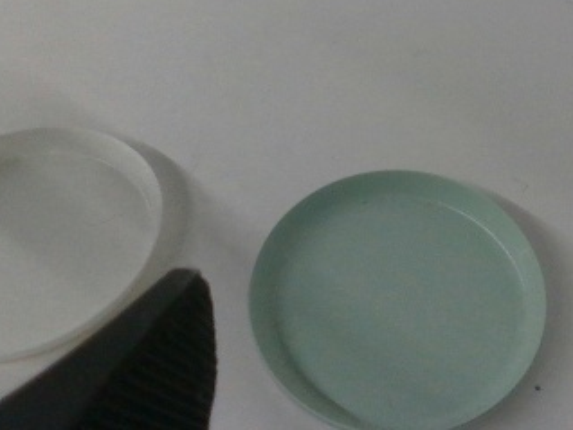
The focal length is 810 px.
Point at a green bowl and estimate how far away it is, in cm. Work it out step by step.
Position in the image: (400, 304)
Opposite edges: (251, 300), (545, 300)
Size in the image = 545 - 251 = 294 px
Real size ~ 17.9 cm
Distance from the camera = focal length * real size / size in the image = 810 * 17.9 / 294 = 49.3 cm
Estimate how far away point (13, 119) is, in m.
0.624
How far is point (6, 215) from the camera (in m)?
0.559
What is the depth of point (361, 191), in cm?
56.1
